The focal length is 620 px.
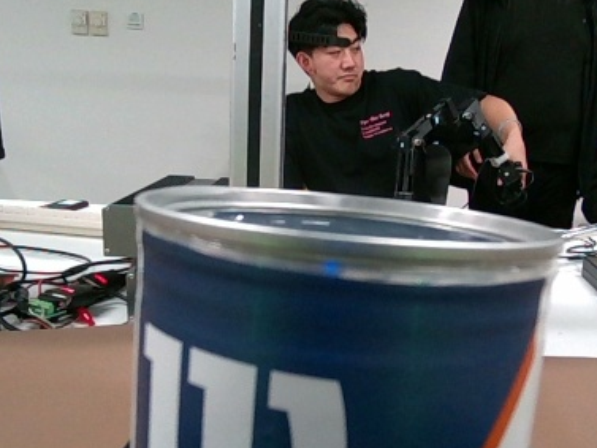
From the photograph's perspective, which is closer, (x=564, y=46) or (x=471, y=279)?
(x=471, y=279)

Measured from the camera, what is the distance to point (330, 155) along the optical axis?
1670mm

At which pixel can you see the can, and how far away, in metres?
(336, 402), 0.082 metres

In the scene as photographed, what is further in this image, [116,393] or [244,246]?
[116,393]

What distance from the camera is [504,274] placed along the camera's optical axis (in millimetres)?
86

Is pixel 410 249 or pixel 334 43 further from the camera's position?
pixel 334 43

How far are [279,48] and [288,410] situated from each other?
1.385ft

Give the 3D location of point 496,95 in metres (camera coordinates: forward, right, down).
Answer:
(1.690, 0.561, -0.364)

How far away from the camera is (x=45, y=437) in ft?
1.38

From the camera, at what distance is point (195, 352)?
0.09 metres

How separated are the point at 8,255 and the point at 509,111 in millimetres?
1270

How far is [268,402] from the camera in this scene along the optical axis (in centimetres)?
8.3

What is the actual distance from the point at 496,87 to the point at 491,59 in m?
0.08

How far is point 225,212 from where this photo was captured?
135 mm

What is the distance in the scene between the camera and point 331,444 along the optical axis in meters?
0.08

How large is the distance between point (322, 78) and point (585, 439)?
53.02 inches

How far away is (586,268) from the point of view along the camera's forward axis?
0.86m

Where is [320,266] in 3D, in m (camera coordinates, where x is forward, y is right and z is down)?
(0.081, 0.003, 0.006)
